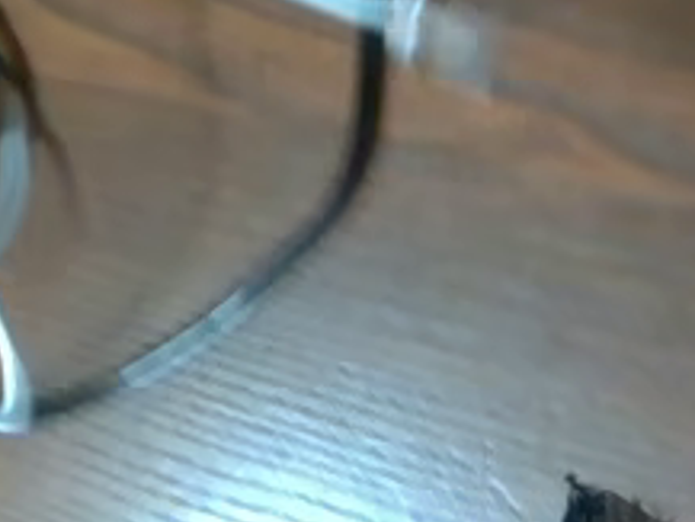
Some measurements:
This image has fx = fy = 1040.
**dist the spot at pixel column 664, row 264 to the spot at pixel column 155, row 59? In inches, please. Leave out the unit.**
4.7

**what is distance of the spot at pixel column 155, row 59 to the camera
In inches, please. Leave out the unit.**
9.6

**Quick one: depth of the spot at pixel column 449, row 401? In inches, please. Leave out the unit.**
9.1

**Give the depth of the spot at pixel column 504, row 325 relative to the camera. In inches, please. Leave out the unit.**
8.9

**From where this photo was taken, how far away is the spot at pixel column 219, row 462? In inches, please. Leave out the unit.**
9.7

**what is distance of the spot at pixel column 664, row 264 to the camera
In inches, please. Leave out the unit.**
8.5

